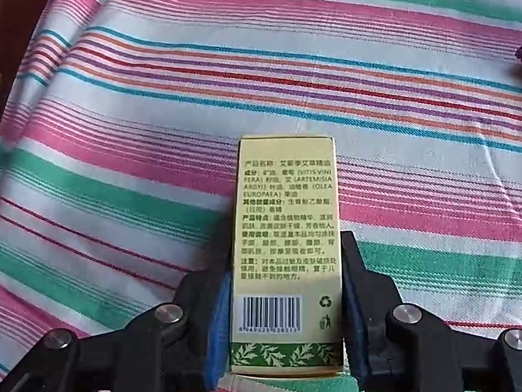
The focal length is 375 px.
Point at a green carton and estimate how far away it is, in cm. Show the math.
Position in the image: (285, 261)
Opposite edges: (232, 256), (341, 256)
Apparent span = 341 − 232 = 109 px
Physical span ≈ 3.1 cm
Distance from the camera = focal length × physical span / apparent span = 375 × 3.1 / 109 = 10.7 cm
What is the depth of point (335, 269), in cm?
10.0
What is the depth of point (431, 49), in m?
0.168
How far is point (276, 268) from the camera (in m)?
0.101
